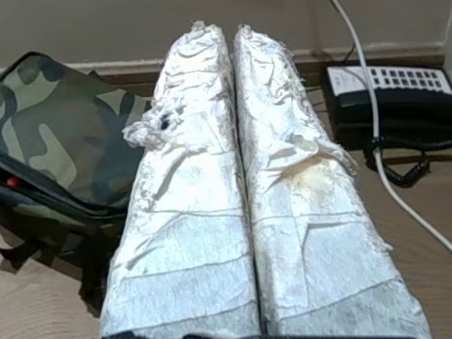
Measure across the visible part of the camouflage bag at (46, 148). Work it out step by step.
Physical span ~ 29.9 cm
Opposite edges: (12, 263), (71, 68)
Apparent span = sqrt((71 - 12)**2 + (263 - 68)**2) = 204 px
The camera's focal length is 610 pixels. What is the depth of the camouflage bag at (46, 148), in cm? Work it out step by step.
Depth = focal length * physical span / apparent span = 610 * 29.9 / 204 = 89.4 cm
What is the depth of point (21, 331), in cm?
80.0
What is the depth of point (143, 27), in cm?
103.8
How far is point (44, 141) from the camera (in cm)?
82.1
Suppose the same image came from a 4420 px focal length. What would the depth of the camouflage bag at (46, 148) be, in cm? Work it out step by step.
Depth = focal length * physical span / apparent span = 4420 * 29.9 / 204 = 647.8 cm
